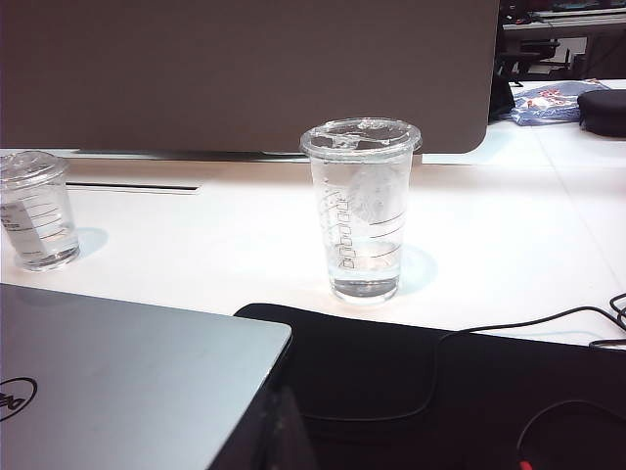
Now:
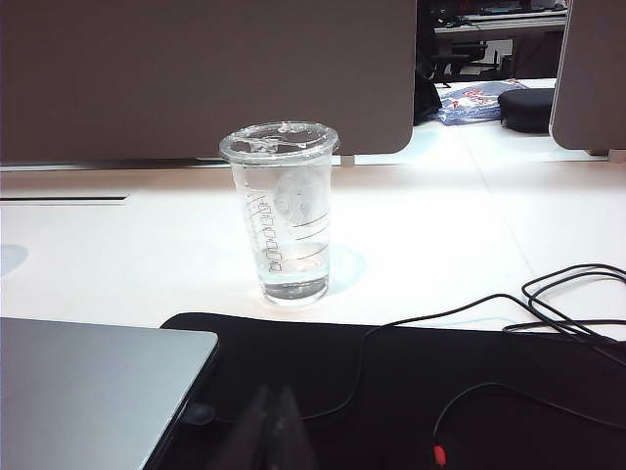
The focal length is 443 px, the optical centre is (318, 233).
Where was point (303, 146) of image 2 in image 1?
[386, 143]
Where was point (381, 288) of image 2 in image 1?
[454, 292]
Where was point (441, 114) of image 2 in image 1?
[514, 113]
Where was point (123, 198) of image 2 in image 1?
[195, 188]
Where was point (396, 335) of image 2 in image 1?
[474, 342]
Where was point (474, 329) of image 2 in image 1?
[558, 342]
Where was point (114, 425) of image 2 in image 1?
[195, 408]
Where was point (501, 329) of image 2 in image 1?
[587, 344]
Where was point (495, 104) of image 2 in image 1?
[573, 105]
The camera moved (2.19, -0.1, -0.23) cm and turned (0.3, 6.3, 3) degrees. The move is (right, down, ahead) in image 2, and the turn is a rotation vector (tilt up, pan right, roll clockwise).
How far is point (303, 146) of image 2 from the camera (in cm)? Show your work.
In image 1: (386, 143)
Lens distortion: small
Without the rotation = (386, 143) rotated by (-0.3, -6.3, -3) degrees = (332, 144)
Shift in x = 332 - 303 = 29 px
Pixels from centre = 332 - 318 = 14 px
Depth = (focal length · move right - pixels from centre · move ahead) / shift = (443 · 2.19 - 14 · (-0.23)) / 29 = (970.17 - (-3.22)) / 29 = 973.39 / 29 = 33.6 cm
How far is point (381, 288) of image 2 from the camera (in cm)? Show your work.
In image 1: (454, 292)
Lens distortion: small
Without the rotation = (454, 292) rotated by (-0.3, -6.3, -3) degrees = (405, 287)
Shift in x = 405 - 381 = 24 px
Pixels from centre = 405 - 318 = 87 px
Depth = (focal length · move right - pixels from centre · move ahead) / shift = (443 · 2.19 - 87 · (-0.23)) / 24 = (970.17 - (-20.01)) / 24 = 990.18 / 24 = 41.3 cm
